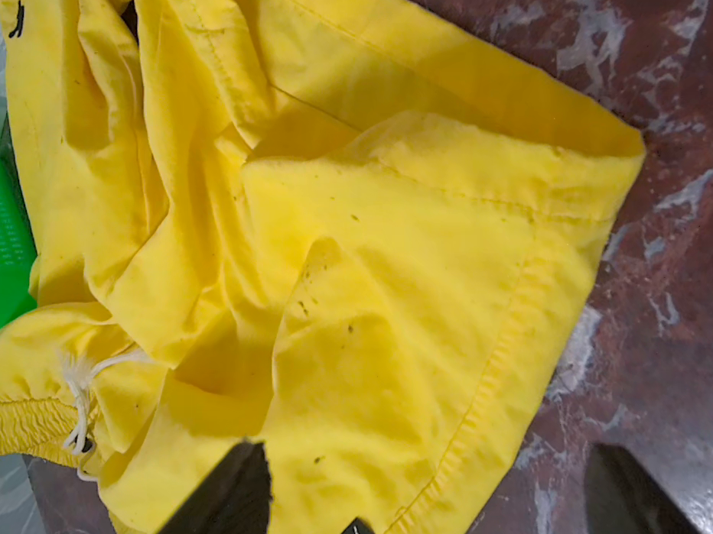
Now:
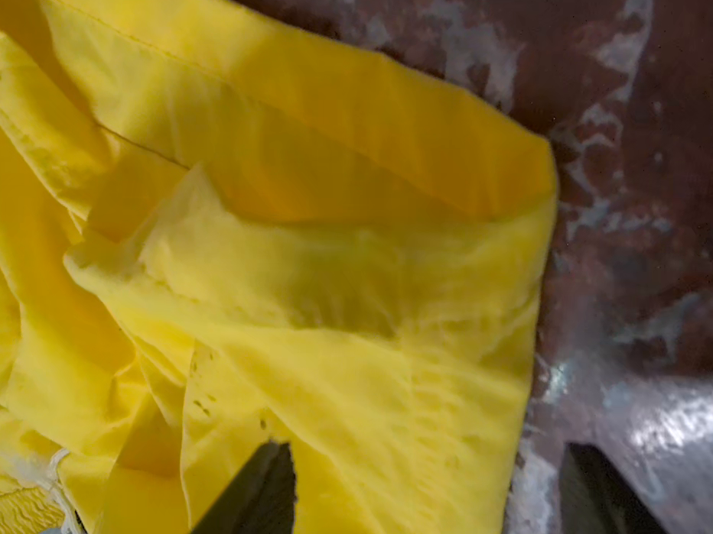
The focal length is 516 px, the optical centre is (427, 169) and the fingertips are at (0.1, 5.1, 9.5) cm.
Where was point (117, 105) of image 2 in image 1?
[300, 72]
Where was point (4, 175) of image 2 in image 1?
[182, 105]
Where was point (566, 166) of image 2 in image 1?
[644, 95]
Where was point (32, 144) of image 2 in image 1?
[231, 84]
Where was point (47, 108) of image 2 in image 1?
[247, 61]
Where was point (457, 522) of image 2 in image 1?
[517, 386]
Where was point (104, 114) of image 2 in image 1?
[281, 76]
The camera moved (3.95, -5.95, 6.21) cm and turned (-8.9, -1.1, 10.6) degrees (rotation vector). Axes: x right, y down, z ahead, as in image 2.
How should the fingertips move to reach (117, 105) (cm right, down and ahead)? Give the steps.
In image 1: (300, 72)
Lens distortion: small
Corrected for the turn = (300, 72) rotated by (8.9, 1.1, -10.6) degrees = (282, 13)
Parallax in x = 282 - 117 = 165 px
Pixels from centre = 282 - 427 = -145 px
Depth = (focal length · move right - pixels from centre · move ahead) / parallax = (516 · 3.95 - (-145) · 6.21) / 165 = (2038.2 - (-900.45)) / 165 = 2938.65 / 165 = 17.8 cm
Right of the camera = (x - centre x) · depth / focal length = (117 - 427) · 17.8 / 516 = -10.7 cm
Down from the camera = (y - centre y) · depth / focal length = (105 - 169) · 17.8 / 516 = -2.2 cm
From the fingertips = (right, down, depth) - fingertips = (-10.7, -2.2, 17.8) - (0.1, 5.1, 9.5) = (-10.8, -7.3, 8.3) cm
Between the fingers? no
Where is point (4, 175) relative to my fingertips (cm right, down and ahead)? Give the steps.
In image 1: (182, 105)
Lens distortion: small
Corrected for the turn = (182, 105) rotated by (8.9, 1.1, -10.6) degrees = (173, 70)
Parallax in x = 173 - 4 = 169 px
Pixels from centre = 173 - 427 = -254 px
Depth = (focal length · move right - pixels from centre · move ahead) / parallax = (516 · 3.95 - (-254) · 6.21) / 169 = (2038.2 - (-1577.34)) / 169 = 3615.54 / 169 = 21.4 cm
Right of the camera = (x - centre x) · depth / focal length = (4 - 427) · 21.4 / 516 = -17.5 cm
Down from the camera = (y - centre y) · depth / focal length = (175 - 169) · 21.4 / 516 = 0.2 cm
From the fingertips = (right, down, depth) - fingertips = (-17.5, 0.2, 21.4) - (0.1, 5.1, 9.5) = (-17.6, -4.9, 11.9) cm
Between the fingers? no
